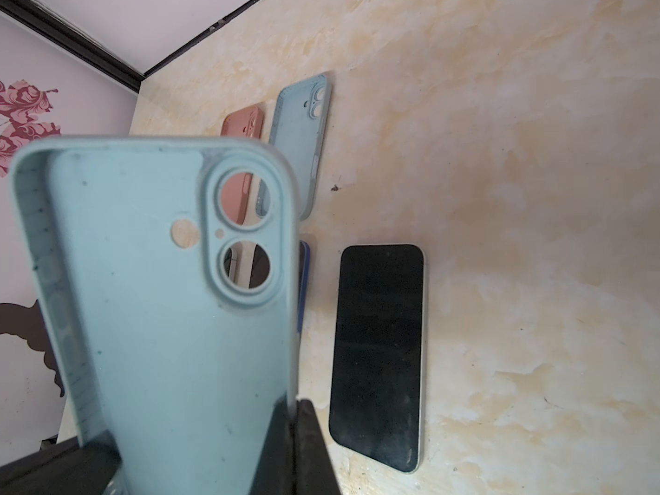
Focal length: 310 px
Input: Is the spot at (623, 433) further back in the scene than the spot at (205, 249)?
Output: yep
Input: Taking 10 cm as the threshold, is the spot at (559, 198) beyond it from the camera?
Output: yep
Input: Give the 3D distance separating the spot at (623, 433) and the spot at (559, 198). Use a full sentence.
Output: A string stretched from the spot at (623, 433) to the spot at (559, 198) would measure 12.2 cm.
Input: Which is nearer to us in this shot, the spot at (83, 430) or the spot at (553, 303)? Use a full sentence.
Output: In this photo, of the spot at (83, 430) and the spot at (553, 303), the one closer to the camera is the spot at (83, 430).
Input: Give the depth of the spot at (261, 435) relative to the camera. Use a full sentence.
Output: As far as I can tell, the spot at (261, 435) is 9.7 cm from the camera.
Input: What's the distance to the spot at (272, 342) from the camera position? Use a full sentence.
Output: The spot at (272, 342) sits 8.8 cm from the camera.
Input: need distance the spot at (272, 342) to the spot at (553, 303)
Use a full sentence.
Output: Taking depth into account, the spot at (272, 342) and the spot at (553, 303) are 18.7 cm apart.
